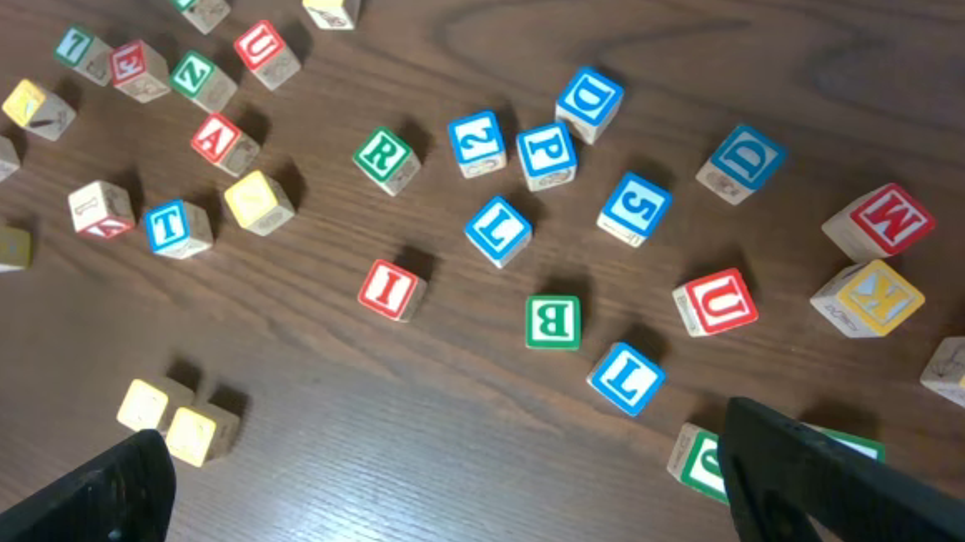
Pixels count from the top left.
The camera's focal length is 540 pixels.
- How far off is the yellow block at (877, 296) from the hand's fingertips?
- 30.1 cm.
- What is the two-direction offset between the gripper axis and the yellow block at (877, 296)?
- 23.5 cm right, then 6.1 cm down.
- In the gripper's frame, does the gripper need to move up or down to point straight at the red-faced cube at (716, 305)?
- Down.
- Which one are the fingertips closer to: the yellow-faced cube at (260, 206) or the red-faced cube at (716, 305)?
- The red-faced cube.
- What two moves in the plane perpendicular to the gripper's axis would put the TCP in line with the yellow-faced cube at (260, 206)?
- 11.4 cm left, then 4.4 cm down.
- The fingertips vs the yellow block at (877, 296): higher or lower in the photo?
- Lower.
